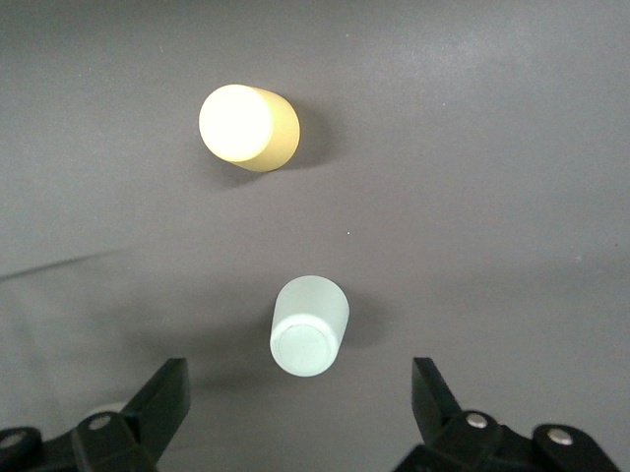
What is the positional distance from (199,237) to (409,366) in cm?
25.8

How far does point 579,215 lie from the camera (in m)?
0.36

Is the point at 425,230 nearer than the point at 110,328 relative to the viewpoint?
Yes

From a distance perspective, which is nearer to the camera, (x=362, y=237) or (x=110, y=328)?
(x=362, y=237)

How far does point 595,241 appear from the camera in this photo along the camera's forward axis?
0.37 m

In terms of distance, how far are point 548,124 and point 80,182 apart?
1.498 feet

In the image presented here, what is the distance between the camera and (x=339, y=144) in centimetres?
36.1

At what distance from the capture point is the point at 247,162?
0.987ft

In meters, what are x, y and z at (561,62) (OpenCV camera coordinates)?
(0.219, -0.157, 0.338)

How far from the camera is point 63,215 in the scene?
1.273ft

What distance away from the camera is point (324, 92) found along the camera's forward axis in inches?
13.90

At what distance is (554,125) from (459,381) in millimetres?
271

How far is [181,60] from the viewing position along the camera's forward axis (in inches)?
13.92

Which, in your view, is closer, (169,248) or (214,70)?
(214,70)

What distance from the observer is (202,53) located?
352 mm

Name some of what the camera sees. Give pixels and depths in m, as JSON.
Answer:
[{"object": "yellow cup", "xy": [247, 125], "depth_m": 0.280}, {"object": "green cup", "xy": [310, 324], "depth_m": 0.308}]

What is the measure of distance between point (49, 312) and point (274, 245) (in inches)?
10.21

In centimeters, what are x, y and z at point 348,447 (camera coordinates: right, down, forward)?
(3.5, 23.7, 42.5)
